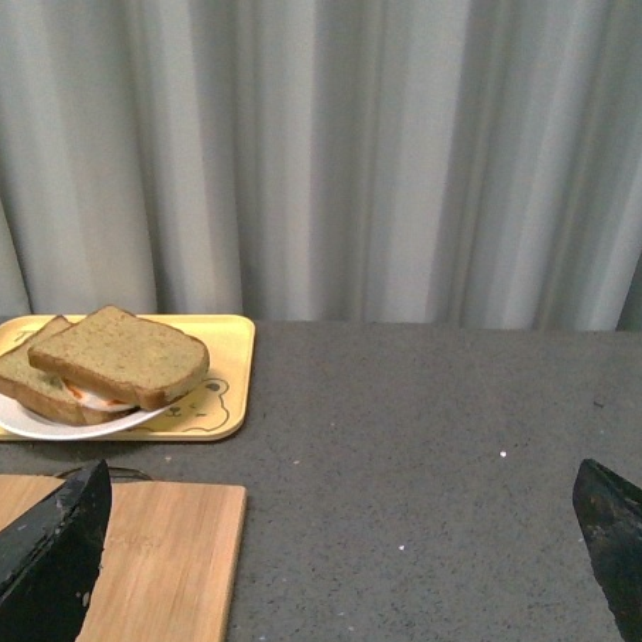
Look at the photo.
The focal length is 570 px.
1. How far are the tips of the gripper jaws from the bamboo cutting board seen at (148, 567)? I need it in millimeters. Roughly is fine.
321
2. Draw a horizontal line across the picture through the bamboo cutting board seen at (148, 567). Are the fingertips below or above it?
above
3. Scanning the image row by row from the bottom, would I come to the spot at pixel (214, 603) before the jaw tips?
yes
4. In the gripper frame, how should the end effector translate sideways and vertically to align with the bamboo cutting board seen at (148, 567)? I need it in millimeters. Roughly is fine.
left 100 and down 248
